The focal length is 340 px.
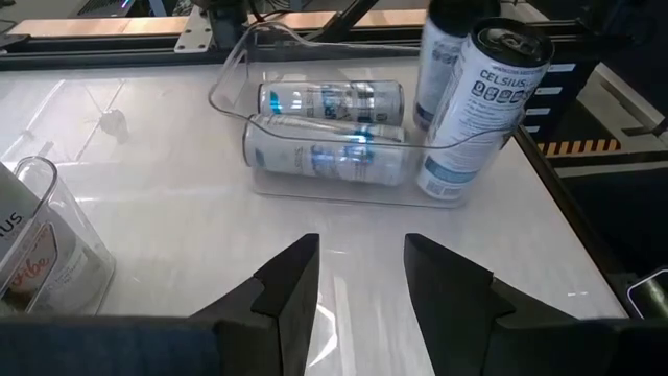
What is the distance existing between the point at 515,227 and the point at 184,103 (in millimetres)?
428

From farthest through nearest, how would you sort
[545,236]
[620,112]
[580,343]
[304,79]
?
[620,112], [304,79], [545,236], [580,343]

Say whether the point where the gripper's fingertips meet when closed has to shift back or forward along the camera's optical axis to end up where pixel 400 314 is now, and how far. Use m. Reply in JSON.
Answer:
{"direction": "forward", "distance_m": 0.161}

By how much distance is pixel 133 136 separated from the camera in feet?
1.351

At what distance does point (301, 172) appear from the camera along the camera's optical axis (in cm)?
31.8

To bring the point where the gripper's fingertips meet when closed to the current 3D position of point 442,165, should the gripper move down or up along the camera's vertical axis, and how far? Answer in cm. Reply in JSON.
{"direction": "up", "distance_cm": 4.2}

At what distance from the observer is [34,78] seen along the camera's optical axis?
0.494 meters

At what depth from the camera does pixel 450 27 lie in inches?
10.43

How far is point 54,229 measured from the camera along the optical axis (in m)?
0.218

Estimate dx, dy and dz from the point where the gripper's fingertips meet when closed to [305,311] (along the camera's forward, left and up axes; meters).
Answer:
(-0.030, 0.017, -0.009)

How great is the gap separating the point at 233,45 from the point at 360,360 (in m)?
0.478

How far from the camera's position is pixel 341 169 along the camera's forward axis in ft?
1.016

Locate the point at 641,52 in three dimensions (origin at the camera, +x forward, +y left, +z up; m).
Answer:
(0.566, -0.515, 0.233)

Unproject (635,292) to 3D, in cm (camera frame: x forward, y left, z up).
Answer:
(26.0, -23.2, -7.9)

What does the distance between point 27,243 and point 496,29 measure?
334 mm

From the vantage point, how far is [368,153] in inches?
11.95

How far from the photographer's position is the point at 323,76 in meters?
0.504

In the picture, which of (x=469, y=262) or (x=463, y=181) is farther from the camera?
(x=463, y=181)

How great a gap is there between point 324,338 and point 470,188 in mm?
214

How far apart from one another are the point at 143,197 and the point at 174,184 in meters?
0.033

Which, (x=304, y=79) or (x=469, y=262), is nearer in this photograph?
(x=469, y=262)

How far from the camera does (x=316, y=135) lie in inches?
12.07

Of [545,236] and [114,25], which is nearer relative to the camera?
[545,236]

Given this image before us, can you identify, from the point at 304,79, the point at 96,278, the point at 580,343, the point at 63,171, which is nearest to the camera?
the point at 580,343

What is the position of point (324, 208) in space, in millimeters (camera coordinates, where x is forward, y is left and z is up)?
(340, 12, -17)

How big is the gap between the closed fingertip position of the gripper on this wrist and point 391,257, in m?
0.203

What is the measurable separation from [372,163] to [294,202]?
3.60 inches
